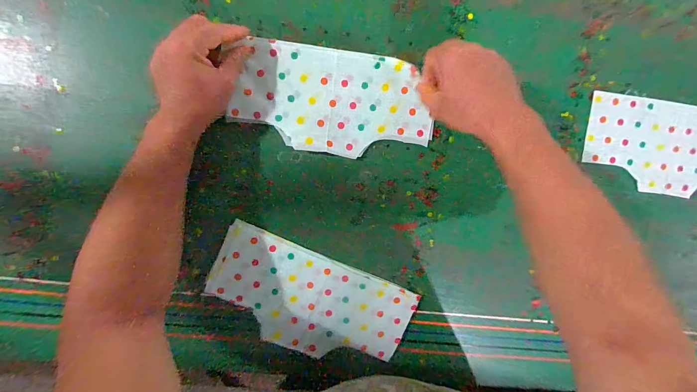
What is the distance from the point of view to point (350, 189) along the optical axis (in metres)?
0.475

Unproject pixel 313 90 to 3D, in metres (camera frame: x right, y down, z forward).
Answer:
(-0.048, -0.144, 0.455)

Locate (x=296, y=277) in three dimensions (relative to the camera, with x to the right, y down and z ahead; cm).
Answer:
(-7.4, 11.6, 47.7)

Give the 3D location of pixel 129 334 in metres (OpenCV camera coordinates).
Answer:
(-0.235, 0.148, 0.357)

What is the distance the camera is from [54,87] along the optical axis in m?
0.439

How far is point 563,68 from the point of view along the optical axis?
49.8cm

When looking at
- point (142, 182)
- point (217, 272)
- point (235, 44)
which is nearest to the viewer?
point (142, 182)

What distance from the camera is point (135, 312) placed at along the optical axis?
368 mm

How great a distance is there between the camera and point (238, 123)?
1.450 feet

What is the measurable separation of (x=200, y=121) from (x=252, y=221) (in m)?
0.146

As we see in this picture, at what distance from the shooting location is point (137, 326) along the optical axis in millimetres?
365

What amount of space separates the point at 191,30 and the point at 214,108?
8.9 cm

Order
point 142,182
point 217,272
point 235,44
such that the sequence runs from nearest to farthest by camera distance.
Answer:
point 142,182
point 235,44
point 217,272

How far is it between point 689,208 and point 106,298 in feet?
2.741

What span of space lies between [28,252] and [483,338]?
0.677 m

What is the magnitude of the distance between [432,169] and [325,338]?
296 mm

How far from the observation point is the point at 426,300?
0.505m

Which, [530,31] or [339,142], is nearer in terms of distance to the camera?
[339,142]

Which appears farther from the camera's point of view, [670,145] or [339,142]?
[670,145]

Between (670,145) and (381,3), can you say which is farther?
(670,145)

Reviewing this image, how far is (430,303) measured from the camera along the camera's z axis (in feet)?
1.662

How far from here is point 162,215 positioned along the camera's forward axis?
0.395 meters

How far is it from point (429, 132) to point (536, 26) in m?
0.239
